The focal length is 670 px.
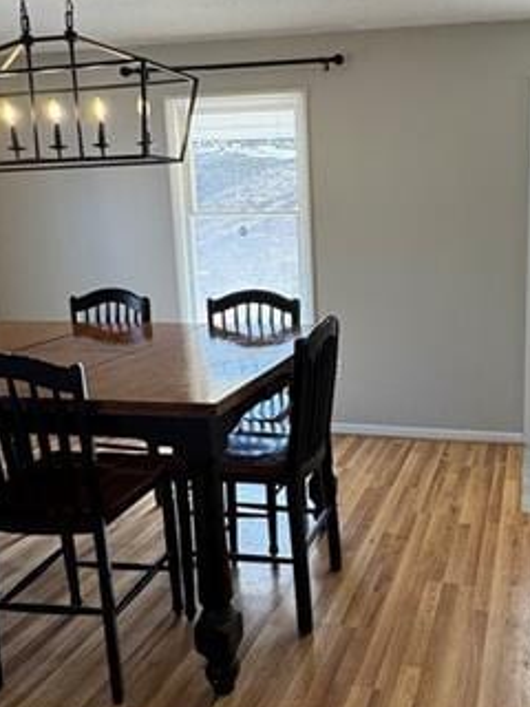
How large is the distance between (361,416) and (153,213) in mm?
1910

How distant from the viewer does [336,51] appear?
3.98 m

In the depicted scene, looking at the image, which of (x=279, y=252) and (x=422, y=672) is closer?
(x=422, y=672)

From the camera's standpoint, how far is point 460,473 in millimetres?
3631

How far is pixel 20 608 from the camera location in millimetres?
2260

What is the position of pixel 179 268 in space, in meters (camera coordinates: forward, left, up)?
(4.67, 0.50, 0.57)

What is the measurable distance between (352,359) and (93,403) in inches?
98.2

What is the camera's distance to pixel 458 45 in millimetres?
3699

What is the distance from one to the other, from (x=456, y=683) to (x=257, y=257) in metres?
3.02

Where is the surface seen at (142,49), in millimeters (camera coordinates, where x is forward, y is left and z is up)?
(4556, 719, 1961)

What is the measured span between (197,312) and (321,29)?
1965mm

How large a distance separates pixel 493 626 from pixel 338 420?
7.44ft

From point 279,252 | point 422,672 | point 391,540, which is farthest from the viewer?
point 279,252

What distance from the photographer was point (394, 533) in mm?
3025

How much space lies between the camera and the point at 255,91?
421 cm

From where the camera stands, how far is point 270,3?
11.3 ft

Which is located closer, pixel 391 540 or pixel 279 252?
pixel 391 540

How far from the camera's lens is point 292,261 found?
4.39 metres

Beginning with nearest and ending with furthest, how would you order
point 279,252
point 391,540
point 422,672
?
point 422,672 → point 391,540 → point 279,252

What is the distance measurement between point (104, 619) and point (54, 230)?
3420mm

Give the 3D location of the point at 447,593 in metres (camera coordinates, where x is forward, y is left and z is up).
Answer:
(2.50, -0.72, -0.92)

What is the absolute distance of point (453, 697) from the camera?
1965 mm
